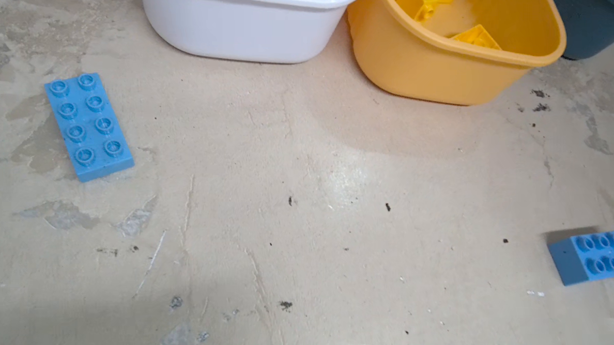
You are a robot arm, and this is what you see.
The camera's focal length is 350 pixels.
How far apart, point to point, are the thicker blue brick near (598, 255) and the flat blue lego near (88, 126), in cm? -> 36.5 cm.
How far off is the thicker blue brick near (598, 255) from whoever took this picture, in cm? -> 25.9 cm.
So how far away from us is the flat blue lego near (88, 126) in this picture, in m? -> 0.208 m.
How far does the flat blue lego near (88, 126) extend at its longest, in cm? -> 6.5 cm.
